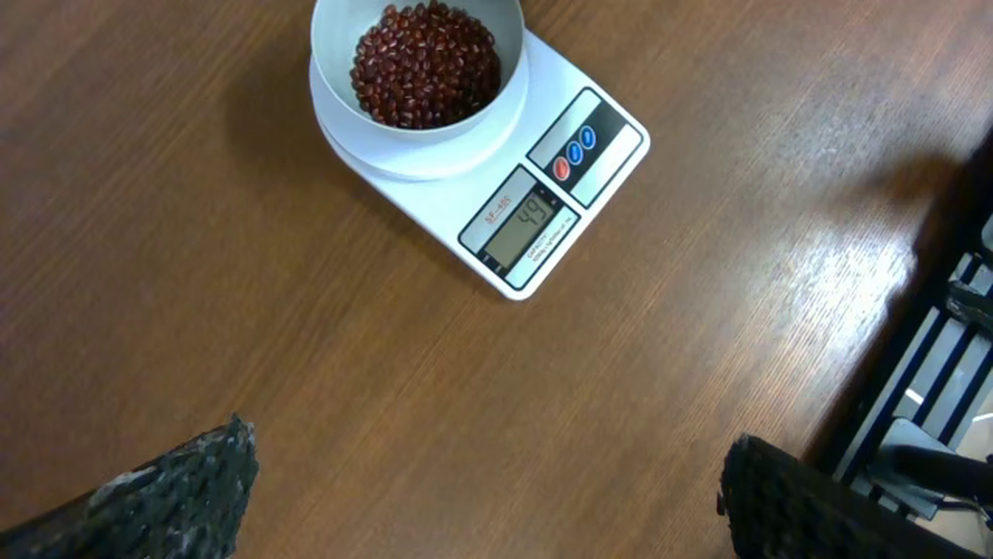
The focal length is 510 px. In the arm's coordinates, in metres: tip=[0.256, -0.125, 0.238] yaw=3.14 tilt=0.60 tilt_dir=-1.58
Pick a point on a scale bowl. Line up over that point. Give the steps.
Scale bowl: pixel (332, 24)
Spot straight below the gripper: (493, 383)
Gap right in the image ≈ -0.095 m
Gap up in the image ≈ 0.211 m
Image right, in the arm's axes = (cos(yaw), sin(yaw)) = (cos(3.14), sin(3.14)) = (-1.000, 0.002)
Image up, in the arm's axes = (-sin(yaw), cos(yaw)) = (-0.002, -1.000)
Move = gap right × image right + gap up × image up = -0.095 × (-1.000, 0.002) + 0.211 × (-0.002, -1.000) = (0.095, -0.211) m
New position = tip + move = (0.256, -0.125) + (0.095, -0.211) = (0.351, -0.336) m
Distance to move = √(0.095² + (-0.211)²) = 0.231 m
Lined up before moving (within 0.02 m)? 0.231 ≥ 0.02, so no
